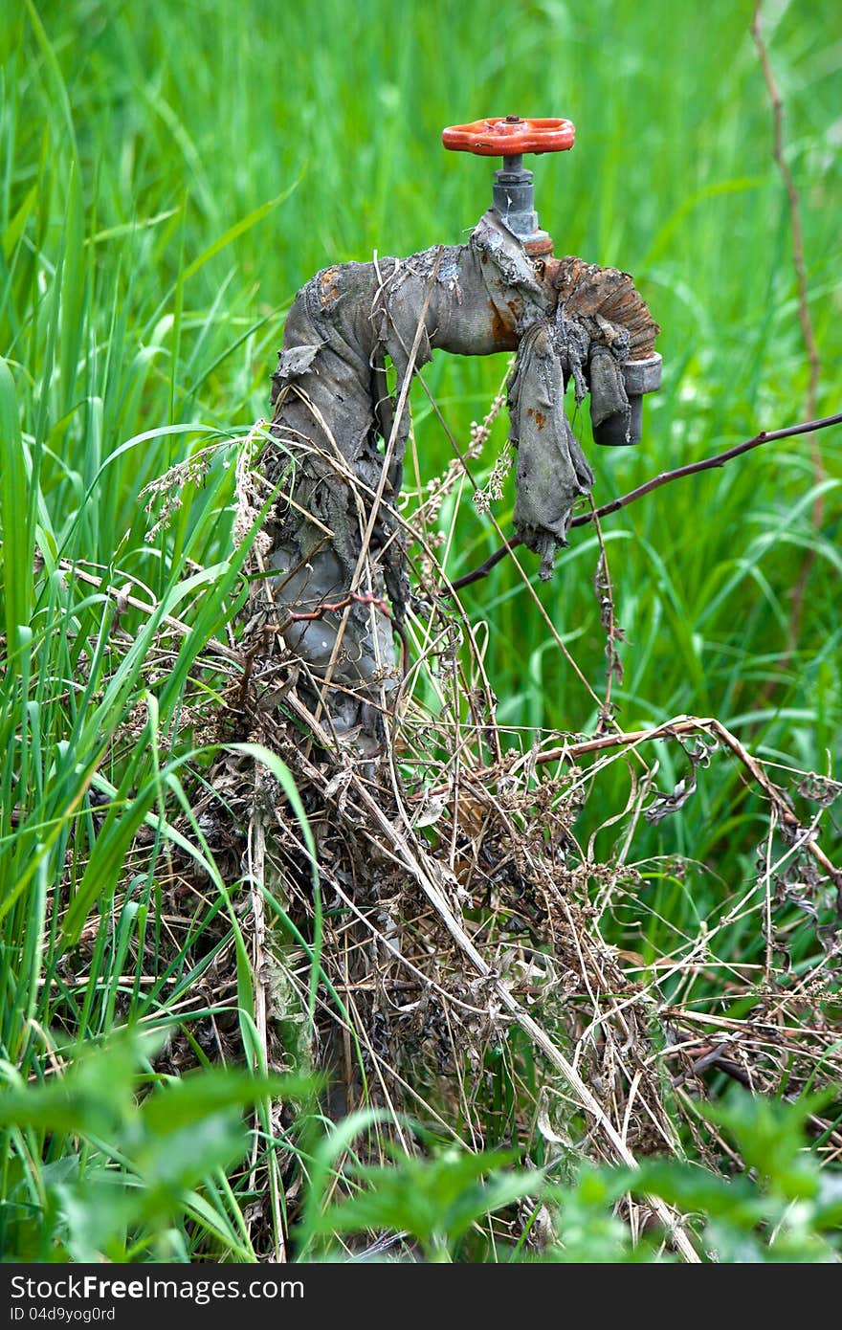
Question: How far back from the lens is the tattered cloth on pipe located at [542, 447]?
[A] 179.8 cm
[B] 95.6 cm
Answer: [B] 95.6 cm

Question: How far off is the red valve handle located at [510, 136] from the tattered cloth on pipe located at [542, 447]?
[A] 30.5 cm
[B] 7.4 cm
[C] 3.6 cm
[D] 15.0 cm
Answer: [D] 15.0 cm

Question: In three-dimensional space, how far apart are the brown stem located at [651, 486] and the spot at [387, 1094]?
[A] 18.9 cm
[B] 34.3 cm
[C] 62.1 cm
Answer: [B] 34.3 cm

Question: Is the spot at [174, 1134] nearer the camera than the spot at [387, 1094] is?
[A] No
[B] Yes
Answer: [B] Yes

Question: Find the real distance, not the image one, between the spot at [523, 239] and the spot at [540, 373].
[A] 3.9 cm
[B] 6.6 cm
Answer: [B] 6.6 cm

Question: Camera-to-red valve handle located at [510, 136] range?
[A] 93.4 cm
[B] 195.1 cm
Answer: [A] 93.4 cm

